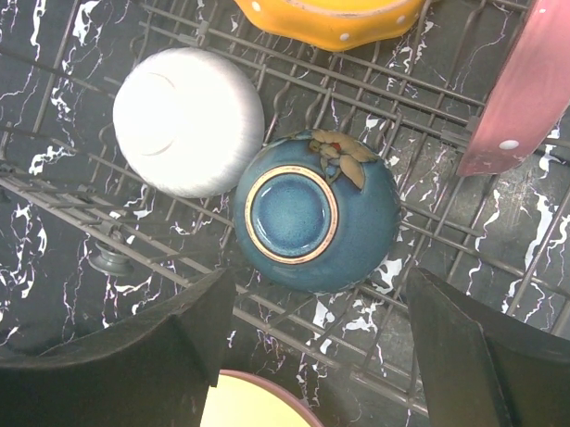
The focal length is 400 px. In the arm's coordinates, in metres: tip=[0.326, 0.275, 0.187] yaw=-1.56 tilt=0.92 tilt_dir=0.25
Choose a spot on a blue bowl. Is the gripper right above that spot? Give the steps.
Blue bowl: pixel (317, 204)
Spot straight below the gripper: (366, 258)
Error right in the picture ~ -0.024 m
Error up in the picture ~ 0.032 m
Picture right, in the arm's axes = (cos(yaw), sin(yaw)) = (cos(-1.56), sin(-1.56)) = (0.011, -1.000)
Picture up, in the arm's axes = (-sin(yaw), cos(yaw)) = (1.000, 0.011)
Move = error right * picture right + error up * picture up = -0.024 * (0.011, -1.000) + 0.032 * (1.000, 0.011) = (0.032, 0.024) m
Target = tip + move = (0.326, 0.275) + (0.032, 0.024) = (0.358, 0.299) m
Distance to move = sqrt(0.032**2 + 0.024**2) = 0.040 m
Lined up (within 0.02 m)? 0.040 >= 0.02, so no
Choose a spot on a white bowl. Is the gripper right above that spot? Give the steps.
White bowl: pixel (189, 114)
Spot straight below the gripper: (366, 258)
Error right in the picture ~ -0.118 m
Error up in the picture ~ 0.095 m
Picture right, in the arm's axes = (cos(yaw), sin(yaw)) = (cos(-1.56), sin(-1.56)) = (0.011, -1.000)
Picture up, in the arm's axes = (-sin(yaw), cos(yaw)) = (1.000, 0.011)
Move = error right * picture right + error up * picture up = -0.118 * (0.011, -1.000) + 0.095 * (1.000, 0.011) = (0.094, 0.119) m
Target = tip + move = (0.326, 0.275) + (0.094, 0.119) = (0.420, 0.394) m
Distance to move = sqrt(0.094**2 + 0.119**2) = 0.152 m
Lined up (within 0.02 m)? 0.152 >= 0.02, so no
